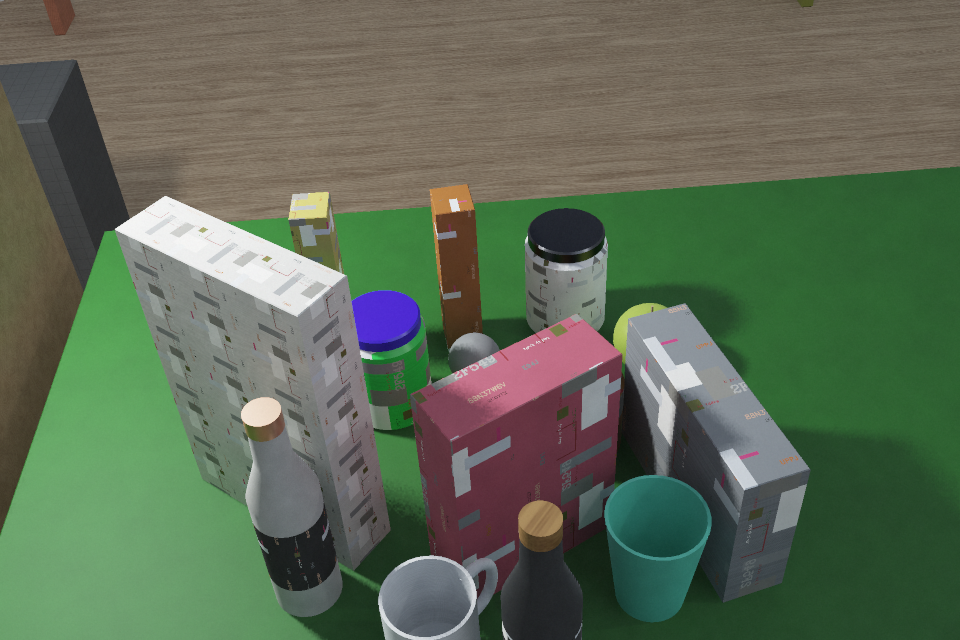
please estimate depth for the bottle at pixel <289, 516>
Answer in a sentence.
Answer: From where the picture was taken, the bottle at pixel <289, 516> is about 81.8 cm away.
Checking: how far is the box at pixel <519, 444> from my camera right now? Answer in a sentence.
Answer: The box at pixel <519, 444> lies at roughly 81.0 cm from the camera.
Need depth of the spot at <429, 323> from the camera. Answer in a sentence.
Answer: From the lens, the spot at <429, 323> is about 119.1 cm away.
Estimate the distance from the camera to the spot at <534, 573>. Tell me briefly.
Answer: The depth of the spot at <534, 573> is 71.0 cm.
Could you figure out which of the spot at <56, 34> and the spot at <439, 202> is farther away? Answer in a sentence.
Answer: Of the spot at <56, 34> and the spot at <439, 202>, the one with the larger depth is the spot at <56, 34>.
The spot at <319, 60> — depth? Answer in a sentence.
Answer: In this image, the depth of the spot at <319, 60> is roughly 320.9 cm.
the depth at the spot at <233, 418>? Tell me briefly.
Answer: The camera depth at the spot at <233, 418> is 90.3 cm.
